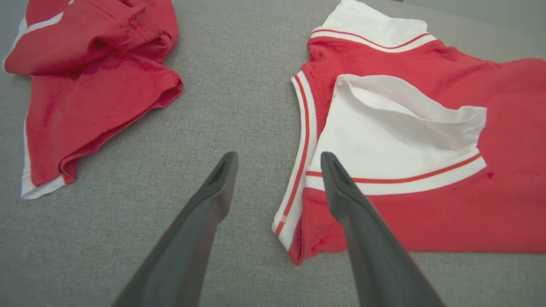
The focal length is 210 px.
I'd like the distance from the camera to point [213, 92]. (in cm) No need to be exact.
Maybe 20 cm.

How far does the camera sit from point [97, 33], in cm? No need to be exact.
Looks like 15 cm.

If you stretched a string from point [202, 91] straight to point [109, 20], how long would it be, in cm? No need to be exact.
~10 cm

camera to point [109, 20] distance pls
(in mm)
I'd say 175 mm.

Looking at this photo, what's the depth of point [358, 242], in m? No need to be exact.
Its depth is about 0.06 m.

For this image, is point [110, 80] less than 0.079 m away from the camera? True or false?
False.

